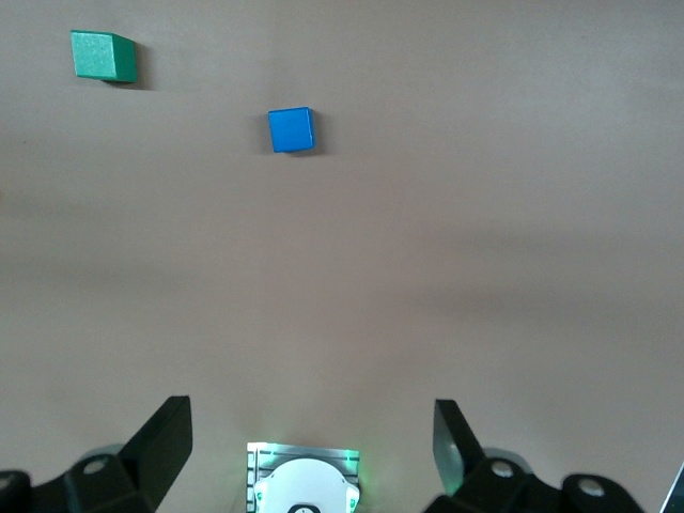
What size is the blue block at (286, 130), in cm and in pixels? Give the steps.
True size ≈ 5.4 cm
Opposite edges: (270, 132), (313, 127)
Size in the image = sqrt((313 - 270)^2 + (132 - 127)^2) = 43 px
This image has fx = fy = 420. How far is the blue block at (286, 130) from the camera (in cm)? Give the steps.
Distance = focal length * true size / size in the image = 420 * 5.4 / 43 = 52.7 cm
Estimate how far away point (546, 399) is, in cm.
68.6
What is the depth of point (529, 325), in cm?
64.3
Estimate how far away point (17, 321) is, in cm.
64.0
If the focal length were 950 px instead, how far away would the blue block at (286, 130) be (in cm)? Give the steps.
Distance = focal length * true size / size in the image = 950 * 5.4 / 43 = 119.3 cm
